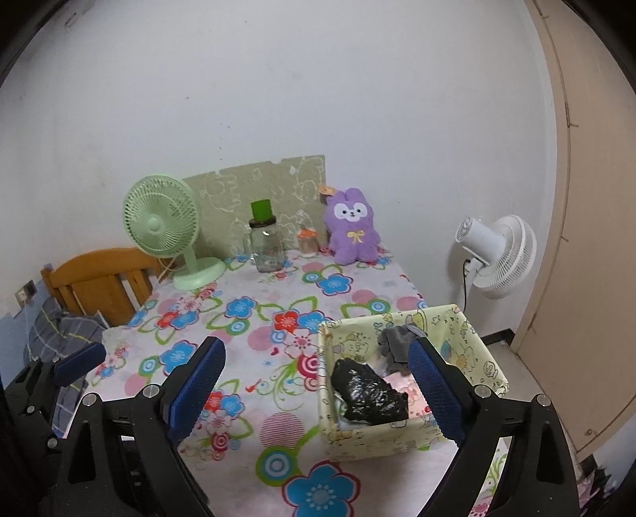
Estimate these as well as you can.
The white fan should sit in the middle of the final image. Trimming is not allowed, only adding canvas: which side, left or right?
right

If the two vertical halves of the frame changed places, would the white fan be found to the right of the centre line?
no

